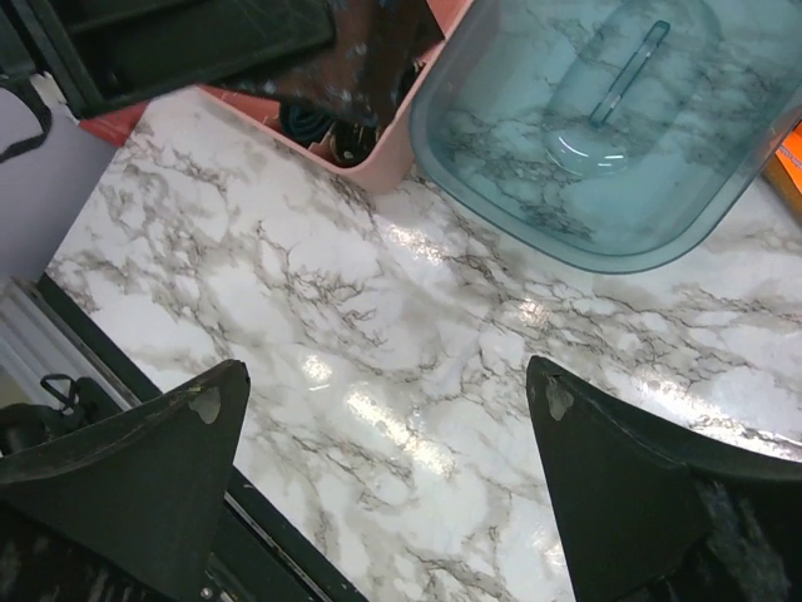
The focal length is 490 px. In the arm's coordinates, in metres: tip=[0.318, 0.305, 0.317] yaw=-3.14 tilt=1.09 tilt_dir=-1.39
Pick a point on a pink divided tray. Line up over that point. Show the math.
Pink divided tray: pixel (391, 159)
Where the gripper would land: (505, 386)
Offset right in the image ≈ -0.083 m
Offset up in the image ≈ 0.197 m
Image right, in the arm's axes = (cos(yaw), sin(yaw)) = (cos(-3.14), sin(-3.14)) = (-1.000, -0.002)
Image up, in the arm's axes = (-sin(yaw), cos(yaw)) = (0.002, -1.000)
Move = offset right × image right + offset up × image up = -0.083 × (-1.000, -0.002) + 0.197 × (0.002, -1.000) = (0.083, -0.197) m
Goal = tip + move = (0.318, 0.305) + (0.083, -0.197) = (0.401, 0.108) m
Distance to move = √(0.083² + (-0.197)²) = 0.214 m
Lined up before moving (within 0.02 m)? 0.214 ≥ 0.02, so no
